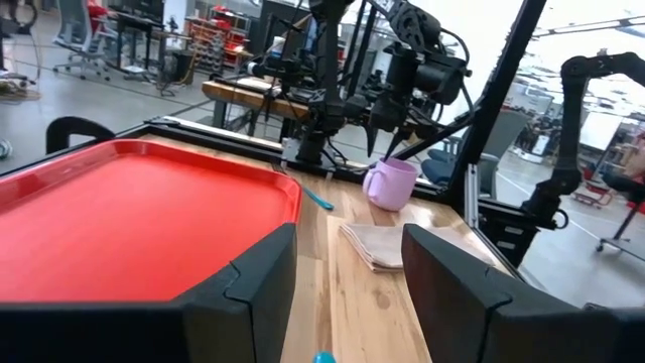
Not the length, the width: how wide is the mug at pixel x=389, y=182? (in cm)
9.8 cm
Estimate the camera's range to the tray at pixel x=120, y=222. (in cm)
39.7 cm
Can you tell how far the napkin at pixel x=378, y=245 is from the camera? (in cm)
50.0 cm
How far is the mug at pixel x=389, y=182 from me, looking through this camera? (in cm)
64.5 cm
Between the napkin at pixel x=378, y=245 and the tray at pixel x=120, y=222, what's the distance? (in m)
0.351 m
